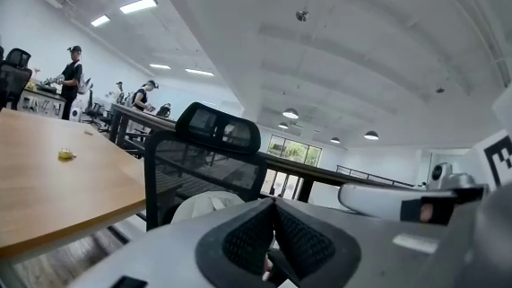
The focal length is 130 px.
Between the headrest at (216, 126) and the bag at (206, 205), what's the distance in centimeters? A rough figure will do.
32 cm

